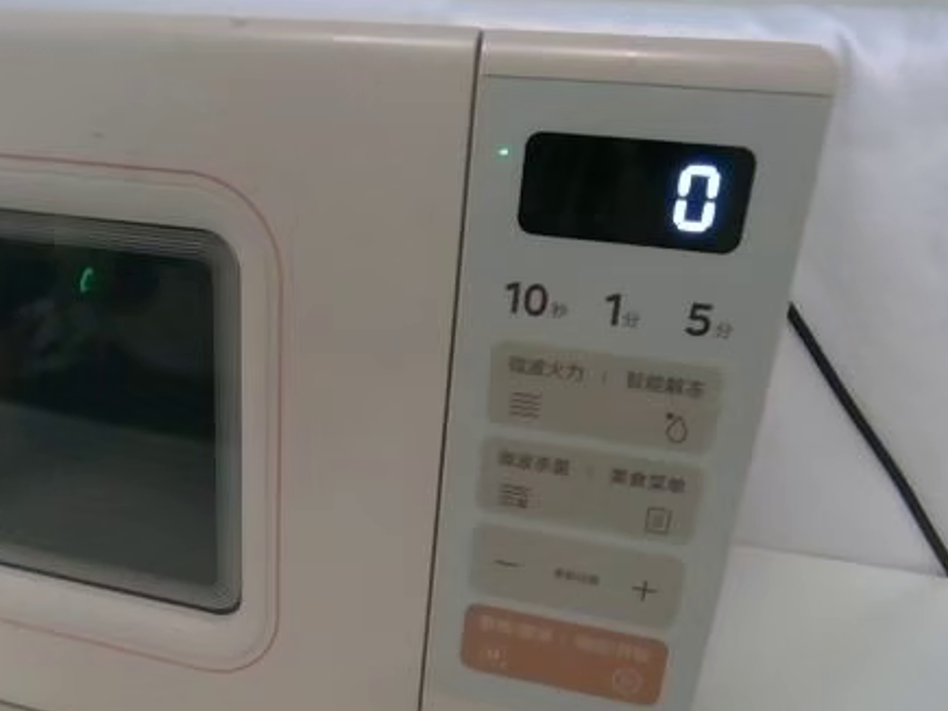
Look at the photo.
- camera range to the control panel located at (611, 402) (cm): 22.0
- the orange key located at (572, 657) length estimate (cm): 5.8
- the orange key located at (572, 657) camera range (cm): 24.9
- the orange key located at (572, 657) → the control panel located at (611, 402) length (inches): 3.1
